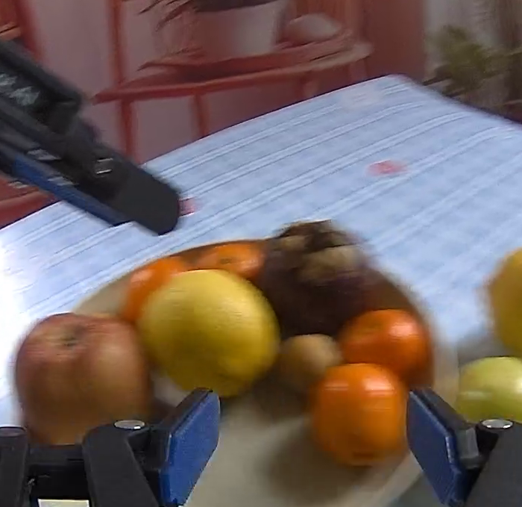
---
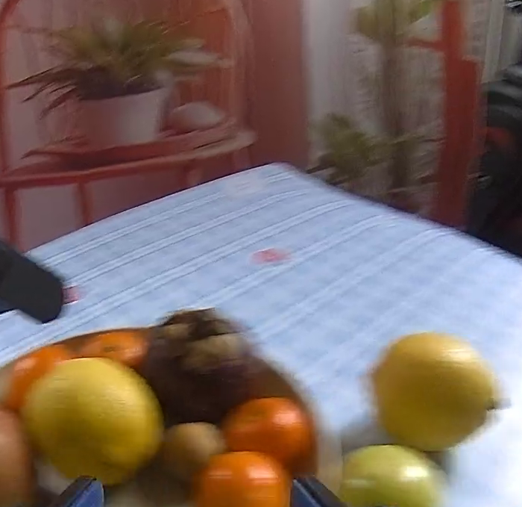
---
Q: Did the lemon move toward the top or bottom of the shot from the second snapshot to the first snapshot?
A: Top.
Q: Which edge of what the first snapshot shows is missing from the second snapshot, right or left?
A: Left.
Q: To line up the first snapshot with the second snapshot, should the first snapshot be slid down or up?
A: Down.
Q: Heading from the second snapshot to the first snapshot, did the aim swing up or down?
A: Down.
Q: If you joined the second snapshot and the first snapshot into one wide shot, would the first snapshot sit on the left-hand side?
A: Yes.
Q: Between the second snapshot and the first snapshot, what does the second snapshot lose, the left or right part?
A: Left.
